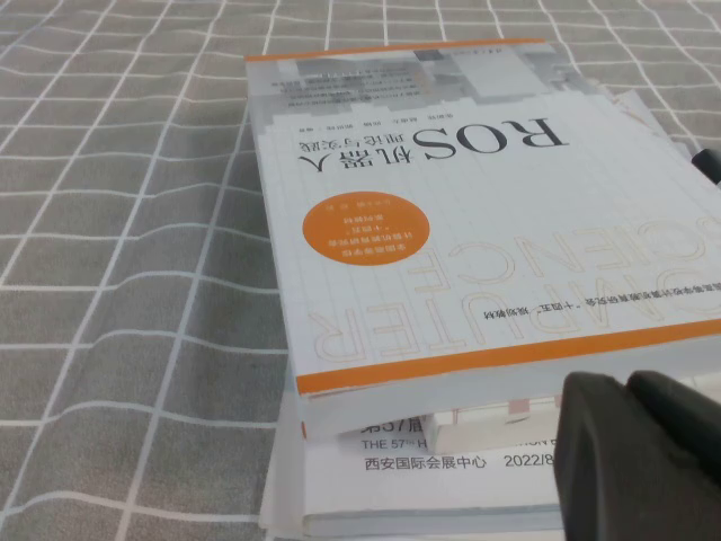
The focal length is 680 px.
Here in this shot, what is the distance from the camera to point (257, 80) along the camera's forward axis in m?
0.385

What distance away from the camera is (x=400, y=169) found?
1.023 feet

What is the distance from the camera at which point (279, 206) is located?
0.290 m

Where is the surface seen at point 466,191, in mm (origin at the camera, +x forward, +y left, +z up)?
(299, -50, 39)

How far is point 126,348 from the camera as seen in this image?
0.947ft

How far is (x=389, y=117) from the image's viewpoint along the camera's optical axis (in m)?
0.349

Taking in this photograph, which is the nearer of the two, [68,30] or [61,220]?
[61,220]

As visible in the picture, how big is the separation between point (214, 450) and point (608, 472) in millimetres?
199

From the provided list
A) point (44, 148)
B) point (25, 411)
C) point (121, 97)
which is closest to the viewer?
point (25, 411)

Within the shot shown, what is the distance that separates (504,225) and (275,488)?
13.6 cm

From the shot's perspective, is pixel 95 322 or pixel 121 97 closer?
pixel 95 322

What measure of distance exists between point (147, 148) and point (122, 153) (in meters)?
0.015

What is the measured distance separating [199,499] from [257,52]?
1.315ft

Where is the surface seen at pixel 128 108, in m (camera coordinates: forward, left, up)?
(0.472, 0.154, 0.117)

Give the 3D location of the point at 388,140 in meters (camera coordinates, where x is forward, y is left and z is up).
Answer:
(0.332, -0.017, 0.068)

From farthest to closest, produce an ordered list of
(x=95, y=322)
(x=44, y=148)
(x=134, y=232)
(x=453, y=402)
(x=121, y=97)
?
(x=121, y=97) → (x=44, y=148) → (x=134, y=232) → (x=95, y=322) → (x=453, y=402)

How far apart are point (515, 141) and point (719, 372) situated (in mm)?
142

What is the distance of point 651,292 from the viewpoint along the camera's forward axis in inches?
9.77

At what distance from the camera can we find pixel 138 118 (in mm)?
461

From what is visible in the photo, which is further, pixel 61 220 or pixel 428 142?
pixel 61 220

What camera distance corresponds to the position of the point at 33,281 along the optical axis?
33.4cm

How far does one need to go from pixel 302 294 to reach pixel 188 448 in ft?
0.235

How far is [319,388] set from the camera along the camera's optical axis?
21.6cm
